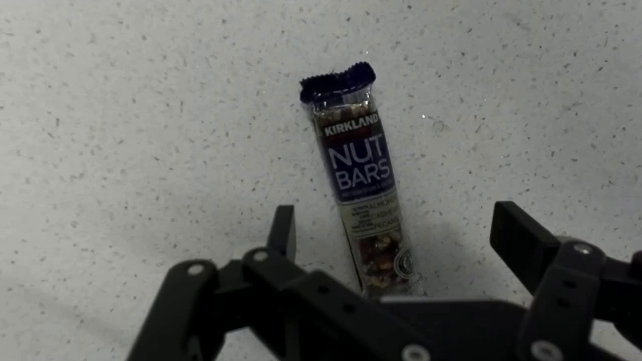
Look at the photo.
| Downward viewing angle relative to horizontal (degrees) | 77° |
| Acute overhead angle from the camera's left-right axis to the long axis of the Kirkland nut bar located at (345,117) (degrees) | 77° |
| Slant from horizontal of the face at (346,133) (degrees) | 7° |
